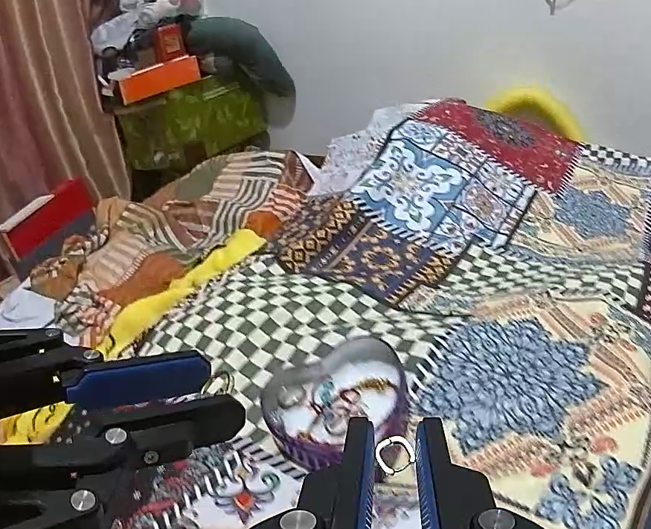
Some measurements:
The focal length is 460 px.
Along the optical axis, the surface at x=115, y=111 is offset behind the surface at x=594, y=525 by 1402 millimeters.
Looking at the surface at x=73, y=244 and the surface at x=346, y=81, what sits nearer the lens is the surface at x=73, y=244.
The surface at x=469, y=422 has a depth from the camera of 276 millimeters.
